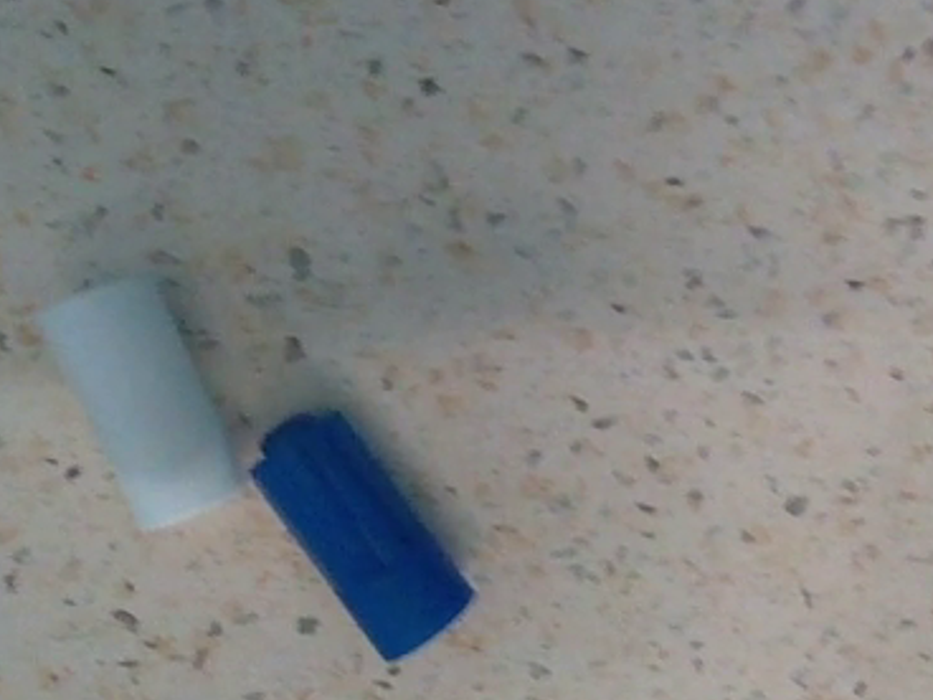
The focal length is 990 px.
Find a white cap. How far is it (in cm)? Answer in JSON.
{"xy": [110, 336], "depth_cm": 12.5}
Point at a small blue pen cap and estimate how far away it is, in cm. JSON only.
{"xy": [318, 475], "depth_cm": 13.0}
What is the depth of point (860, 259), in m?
0.143
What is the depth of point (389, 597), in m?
0.133
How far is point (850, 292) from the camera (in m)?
0.144
